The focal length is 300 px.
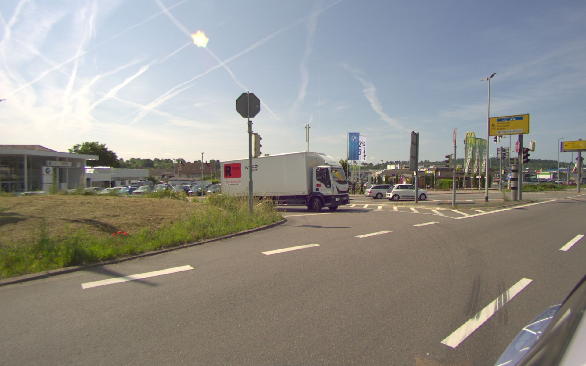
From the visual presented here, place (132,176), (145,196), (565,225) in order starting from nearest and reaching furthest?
(565,225) < (145,196) < (132,176)

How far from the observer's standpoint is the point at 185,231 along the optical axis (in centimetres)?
750

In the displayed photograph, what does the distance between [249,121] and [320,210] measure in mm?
8255

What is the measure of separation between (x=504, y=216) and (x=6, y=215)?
61.0 feet

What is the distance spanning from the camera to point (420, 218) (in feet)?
39.4

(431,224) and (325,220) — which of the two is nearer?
(431,224)

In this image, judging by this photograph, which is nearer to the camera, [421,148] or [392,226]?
[392,226]

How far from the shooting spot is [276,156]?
19305mm

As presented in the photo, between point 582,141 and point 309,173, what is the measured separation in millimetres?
37936

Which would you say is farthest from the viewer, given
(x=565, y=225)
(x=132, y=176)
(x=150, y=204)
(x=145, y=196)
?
(x=132, y=176)

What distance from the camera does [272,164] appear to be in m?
19.5

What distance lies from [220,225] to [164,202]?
6932mm

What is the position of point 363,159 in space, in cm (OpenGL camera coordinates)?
(1045, 266, -4271)

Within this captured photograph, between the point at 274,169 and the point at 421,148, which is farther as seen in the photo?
the point at 421,148

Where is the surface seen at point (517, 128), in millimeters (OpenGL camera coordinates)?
(16941, 3674, -22514)

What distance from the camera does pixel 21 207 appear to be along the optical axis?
40.3 feet

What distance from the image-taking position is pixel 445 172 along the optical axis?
2546 inches

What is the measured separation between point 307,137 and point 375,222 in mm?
46051

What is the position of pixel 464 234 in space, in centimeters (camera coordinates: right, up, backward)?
(484, -146, -834)

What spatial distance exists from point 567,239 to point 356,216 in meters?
7.30

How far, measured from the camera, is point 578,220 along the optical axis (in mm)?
11222

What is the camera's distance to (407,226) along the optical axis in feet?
32.4

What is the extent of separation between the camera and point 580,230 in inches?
359
